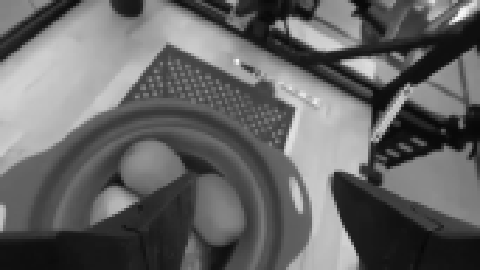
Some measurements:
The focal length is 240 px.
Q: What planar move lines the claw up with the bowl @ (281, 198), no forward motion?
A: Right 2.5 cm, down 6.9 cm
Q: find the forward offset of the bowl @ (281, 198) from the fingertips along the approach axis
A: Around 8.8 cm
